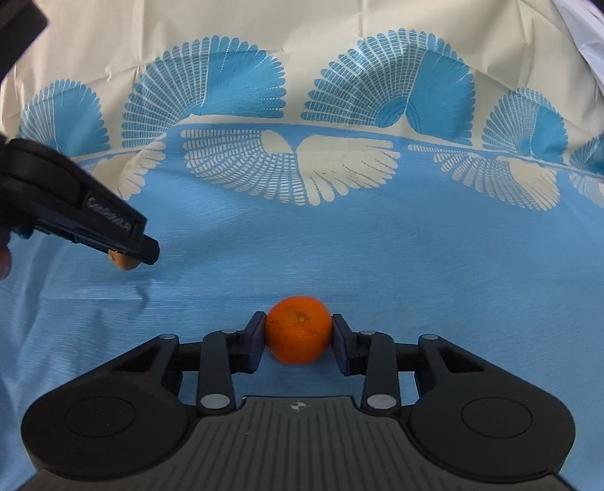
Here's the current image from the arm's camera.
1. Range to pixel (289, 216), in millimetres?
It's roughly 238 mm from the lens.
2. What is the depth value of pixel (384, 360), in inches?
3.0 in or so.
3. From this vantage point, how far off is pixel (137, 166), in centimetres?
Its depth is about 31.2 cm.
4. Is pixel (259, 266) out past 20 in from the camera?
no
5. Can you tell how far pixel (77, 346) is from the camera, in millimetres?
That's 146 mm.
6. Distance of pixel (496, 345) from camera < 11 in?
yes
